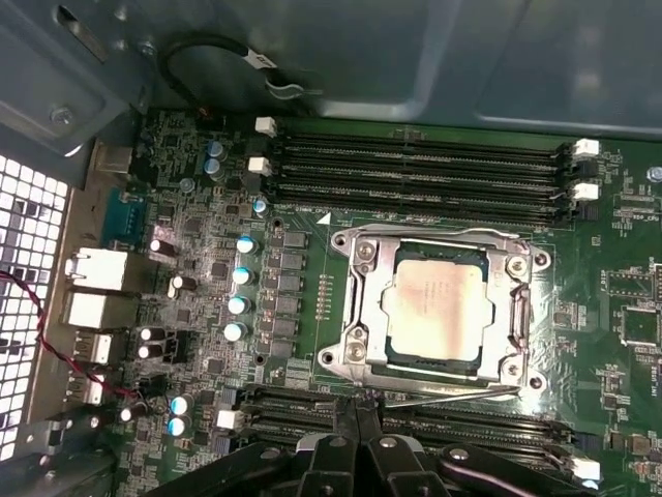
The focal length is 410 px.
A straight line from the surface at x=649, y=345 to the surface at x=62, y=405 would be 26.6 cm long.
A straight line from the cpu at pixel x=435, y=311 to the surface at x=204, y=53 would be 14.9 cm long.
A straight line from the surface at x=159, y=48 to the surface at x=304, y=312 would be 13.0 cm long.
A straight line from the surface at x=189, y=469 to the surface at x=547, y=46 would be 23.1 cm long.
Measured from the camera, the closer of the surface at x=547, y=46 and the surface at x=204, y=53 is the surface at x=547, y=46.
